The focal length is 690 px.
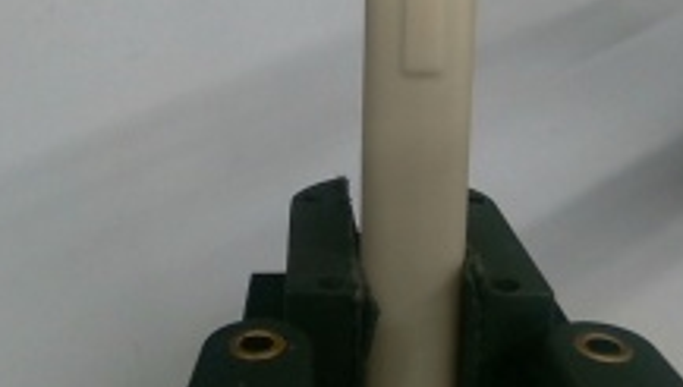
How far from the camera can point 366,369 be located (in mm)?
84

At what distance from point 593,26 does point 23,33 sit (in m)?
0.24

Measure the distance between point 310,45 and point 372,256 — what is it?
8.31 inches

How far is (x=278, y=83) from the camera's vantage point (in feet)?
0.88

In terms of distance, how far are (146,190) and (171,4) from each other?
0.10 meters

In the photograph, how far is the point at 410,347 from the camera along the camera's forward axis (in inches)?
3.25

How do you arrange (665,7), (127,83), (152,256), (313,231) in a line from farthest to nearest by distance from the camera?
(665,7)
(127,83)
(152,256)
(313,231)

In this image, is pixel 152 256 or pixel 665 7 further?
pixel 665 7

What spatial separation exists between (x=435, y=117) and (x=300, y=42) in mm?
212

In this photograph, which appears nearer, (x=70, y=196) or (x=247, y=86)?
(x=70, y=196)

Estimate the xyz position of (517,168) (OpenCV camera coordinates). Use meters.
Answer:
(0.062, -0.009, 0.244)

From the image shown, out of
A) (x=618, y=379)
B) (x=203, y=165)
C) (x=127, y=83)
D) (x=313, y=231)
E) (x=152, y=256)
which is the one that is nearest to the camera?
(x=618, y=379)

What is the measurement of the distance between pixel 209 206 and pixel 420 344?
0.518ft

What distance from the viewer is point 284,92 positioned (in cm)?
26.4

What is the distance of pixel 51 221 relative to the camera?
225 mm

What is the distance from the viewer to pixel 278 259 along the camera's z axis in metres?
0.22

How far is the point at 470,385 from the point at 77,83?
23.1cm

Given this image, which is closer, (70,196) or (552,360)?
(552,360)

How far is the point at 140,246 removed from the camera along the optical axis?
21.9 centimetres

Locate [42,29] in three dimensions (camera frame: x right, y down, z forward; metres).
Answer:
(-0.127, -0.069, 0.286)

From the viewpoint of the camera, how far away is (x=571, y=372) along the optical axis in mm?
68

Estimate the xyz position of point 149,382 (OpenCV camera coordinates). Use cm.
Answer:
(-5.4, 5.3, 19.1)

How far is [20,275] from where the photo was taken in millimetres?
212
